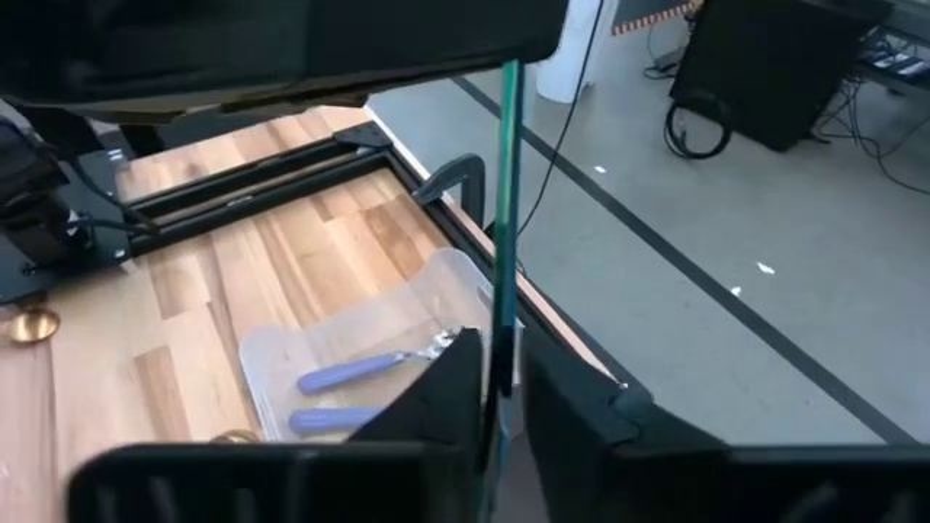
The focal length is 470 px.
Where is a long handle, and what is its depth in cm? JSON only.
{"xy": [324, 378], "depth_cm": 40.9}
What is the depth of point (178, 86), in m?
0.074
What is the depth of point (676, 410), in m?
1.275
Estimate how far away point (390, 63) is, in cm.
7.4
